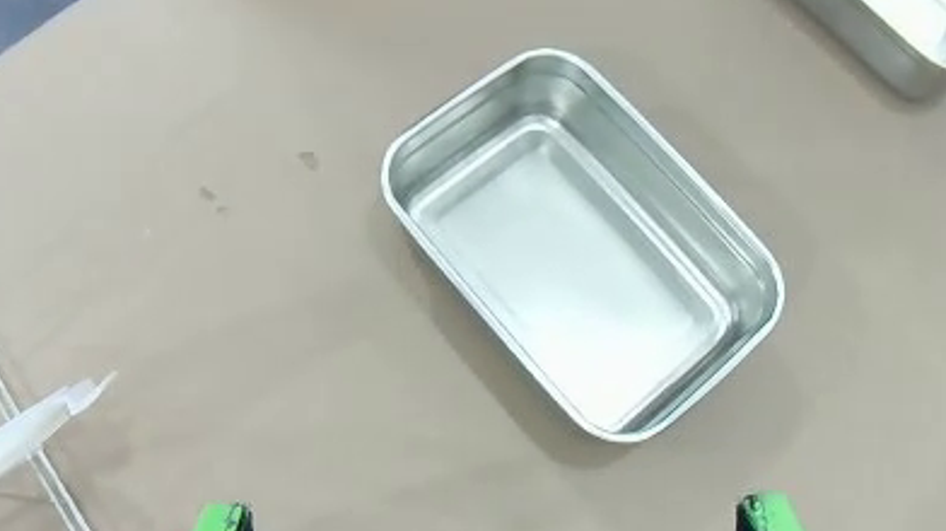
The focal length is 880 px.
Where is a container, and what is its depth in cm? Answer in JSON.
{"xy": [599, 257], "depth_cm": 45.8}
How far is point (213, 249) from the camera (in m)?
0.450
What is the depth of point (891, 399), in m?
0.440
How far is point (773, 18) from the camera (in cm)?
51.8
